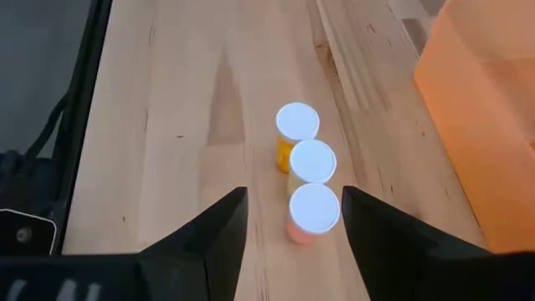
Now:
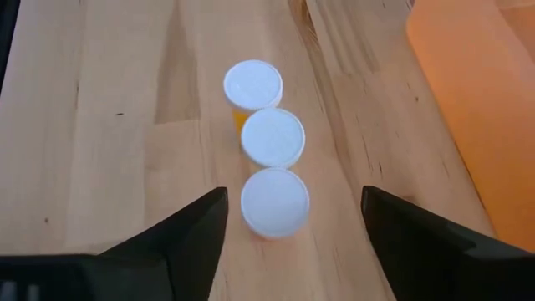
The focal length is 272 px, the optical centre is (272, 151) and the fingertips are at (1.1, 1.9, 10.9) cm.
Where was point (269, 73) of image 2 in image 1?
[310, 113]
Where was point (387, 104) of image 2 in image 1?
[398, 137]
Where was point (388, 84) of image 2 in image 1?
[399, 120]
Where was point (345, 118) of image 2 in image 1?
[363, 147]
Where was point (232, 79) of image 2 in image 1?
[283, 117]
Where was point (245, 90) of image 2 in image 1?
[292, 125]
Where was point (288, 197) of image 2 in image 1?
[324, 206]
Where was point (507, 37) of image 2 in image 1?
[489, 89]
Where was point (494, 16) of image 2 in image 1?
[476, 69]
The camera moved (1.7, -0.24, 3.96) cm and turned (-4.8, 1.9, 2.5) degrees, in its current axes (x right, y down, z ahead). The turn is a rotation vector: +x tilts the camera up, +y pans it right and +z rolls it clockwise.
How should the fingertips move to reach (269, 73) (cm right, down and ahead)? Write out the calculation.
In image 1: (310, 113)
Lens distortion: small
Without the rotation = (310, 113) rotated by (4.8, -1.9, -2.5) degrees = (299, 88)
Shift in x = 299 - 269 = 30 px
Pixels from centre = 299 - 272 = 27 px
Depth = (focal length * move right - pixels from centre * move ahead) / shift = (272 * 1.7 - 27 * 3.96) / 30 = (462.4 - 106.92) / 30 = 355.48 / 30 = 11.8 cm
Right of the camera = (x - centre x) * depth / focal length = (269 - 272) * 11.8 / 272 = -0.1 cm
Down from the camera = (y - centre y) * depth / focal length = (73 - 151) * 11.8 / 272 = -3.4 cm
Offset = (right, down, depth) - fingertips = (-0.1, -3.4, 11.8) - (1.1, 1.9, 10.9) = (-1.2, -5.3, 0.9) cm
Between the fingers? no
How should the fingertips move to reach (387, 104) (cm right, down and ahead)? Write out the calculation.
In image 1: (398, 137)
Lens distortion: small
Without the rotation = (398, 137) rotated by (4.8, -1.9, -2.5) degrees = (387, 109)
Shift in y = 109 - 104 = 5 px, too small to triangulate
Estimated depth ~ 18.5 cm
Right of the camera = (x - centre x) * depth / focal length = (387 - 272) * 18.5 / 272 = 7.8 cm
Down from the camera = (y - centre y) * depth / focal length = (104 - 151) * 18.5 / 272 = -3.2 cm
Offset = (right, down, depth) - fingertips = (7.8, -3.2, 18.5) - (1.1, 1.9, 10.9) = (6.7, -5.1, 7.6) cm
Between the fingers? no
